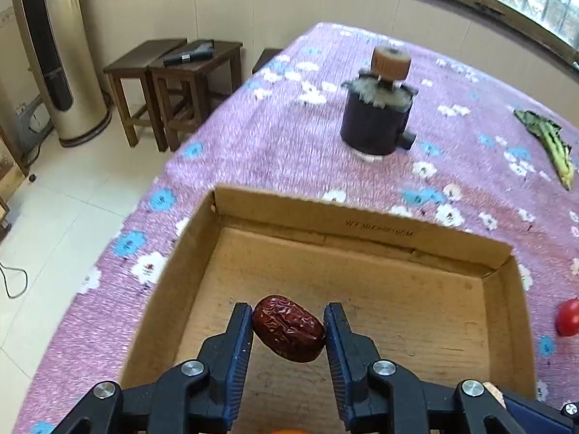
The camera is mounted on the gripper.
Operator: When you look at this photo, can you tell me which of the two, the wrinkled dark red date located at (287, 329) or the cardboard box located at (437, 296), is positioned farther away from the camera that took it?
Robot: That would be the cardboard box.
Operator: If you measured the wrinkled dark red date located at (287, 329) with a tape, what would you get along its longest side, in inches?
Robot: Approximately 1.2 in.
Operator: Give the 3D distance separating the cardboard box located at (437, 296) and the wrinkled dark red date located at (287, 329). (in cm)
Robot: Around 12.0 cm.
